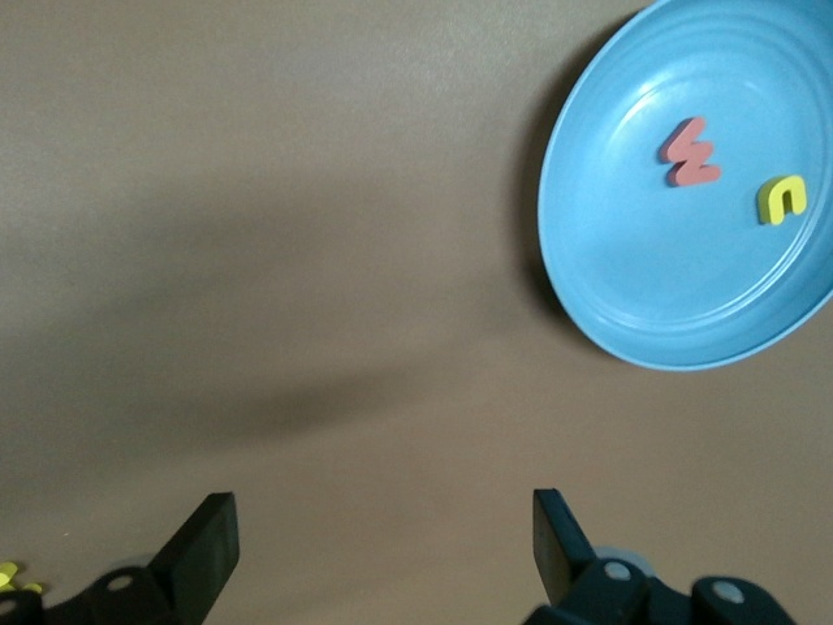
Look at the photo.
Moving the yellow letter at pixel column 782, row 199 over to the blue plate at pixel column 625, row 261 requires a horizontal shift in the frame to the left.
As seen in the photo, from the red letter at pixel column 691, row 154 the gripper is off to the left.
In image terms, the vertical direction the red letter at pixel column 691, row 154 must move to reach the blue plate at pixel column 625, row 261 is down.
